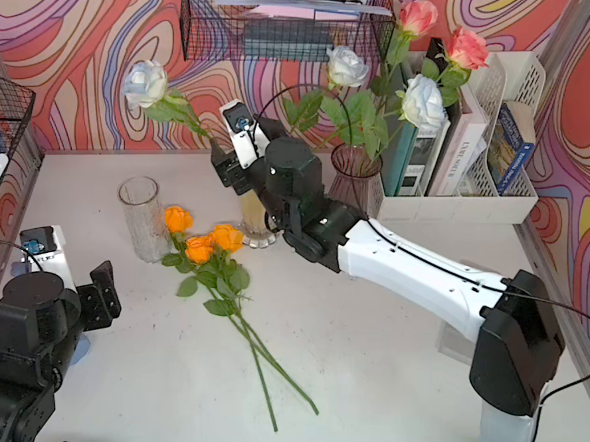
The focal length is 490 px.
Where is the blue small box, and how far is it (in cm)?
(508, 154), 103.0 cm
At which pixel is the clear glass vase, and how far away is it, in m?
(144, 214), 0.906 m
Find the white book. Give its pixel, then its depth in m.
(469, 134), 0.914 m
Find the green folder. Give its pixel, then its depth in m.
(402, 133), 0.897 m
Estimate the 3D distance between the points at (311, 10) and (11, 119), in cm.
53.4
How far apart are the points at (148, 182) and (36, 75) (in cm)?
40.8
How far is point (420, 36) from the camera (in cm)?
87.2
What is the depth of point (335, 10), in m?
0.84
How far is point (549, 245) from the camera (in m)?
1.09
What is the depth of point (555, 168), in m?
1.06
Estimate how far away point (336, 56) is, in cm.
80.8
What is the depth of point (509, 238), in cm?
106.9
